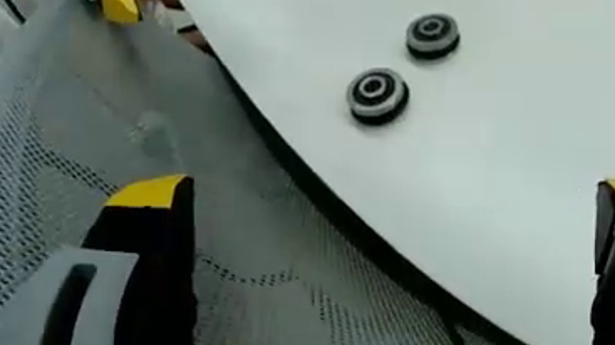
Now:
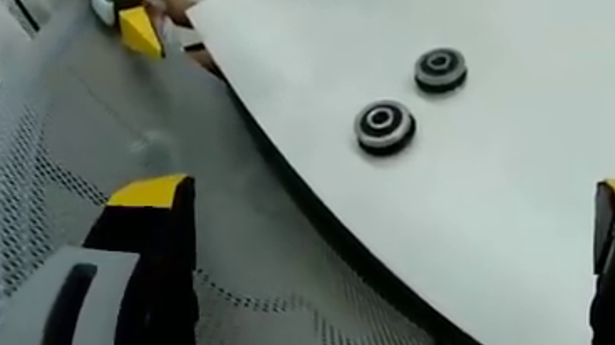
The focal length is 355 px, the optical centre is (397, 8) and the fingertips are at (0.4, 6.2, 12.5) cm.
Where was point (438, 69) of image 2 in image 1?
[430, 35]
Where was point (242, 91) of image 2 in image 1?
[233, 67]
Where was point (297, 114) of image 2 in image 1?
[288, 85]
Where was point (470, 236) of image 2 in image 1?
[468, 207]
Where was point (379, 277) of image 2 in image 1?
[380, 252]
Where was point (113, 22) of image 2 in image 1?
out of view
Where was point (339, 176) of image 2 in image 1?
[333, 148]
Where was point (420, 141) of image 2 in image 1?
[414, 109]
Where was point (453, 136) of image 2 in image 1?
[447, 104]
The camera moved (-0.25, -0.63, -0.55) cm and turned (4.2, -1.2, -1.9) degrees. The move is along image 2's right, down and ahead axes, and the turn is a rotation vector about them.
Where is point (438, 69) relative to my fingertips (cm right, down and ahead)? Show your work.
In image 1: (430, 35)
Lens distortion: small
With the camera's turn undone = (430, 35) rotated by (-4.2, 1.2, 1.9) degrees = (436, 63)
Parallax in y = 63 − 69 = -6 px, too small to triangulate
Estimated depth ≈ 27.9 cm
Right of the camera = (x − centre x) × depth ÷ focal length = (438 − 397) × 27.9 ÷ 355 = 3.2 cm
Down from the camera = (y − centre y) × depth ÷ focal length = (69 − 8) × 27.9 ÷ 355 = 4.8 cm
From the fingertips = (right, down, depth) − fingertips = (3.2, 4.8, 27.9) − (0.4, 6.2, 12.5) = (2.8, -1.4, 15.4) cm
Between the fingers? no
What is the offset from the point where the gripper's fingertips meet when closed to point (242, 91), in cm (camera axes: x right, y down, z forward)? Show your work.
In image 1: (233, 67)
Lens distortion: too large to triangulate
Estimated depth ≈ 33.5 cm
Right of the camera ≈ -16.0 cm
Down from the camera ≈ 8.5 cm
From the fingertips = (right, down, depth) − fingertips = (-16.0, 8.5, 33.5) − (0.4, 6.2, 12.5) = (-16.4, 2.3, 21.0) cm
Between the fingers? no
